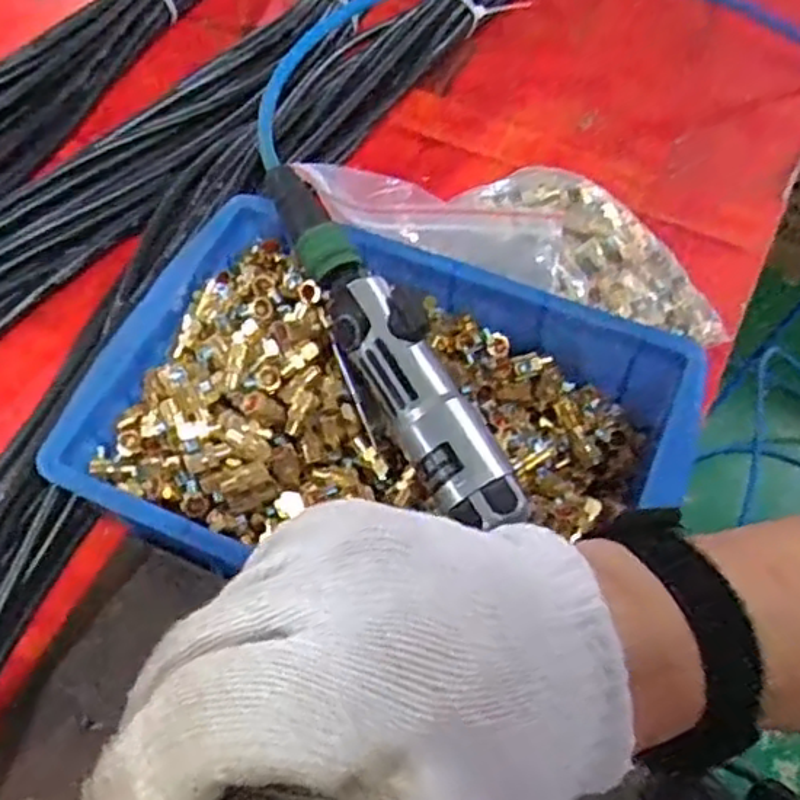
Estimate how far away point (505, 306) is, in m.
0.428
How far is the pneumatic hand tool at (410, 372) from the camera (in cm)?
44.4
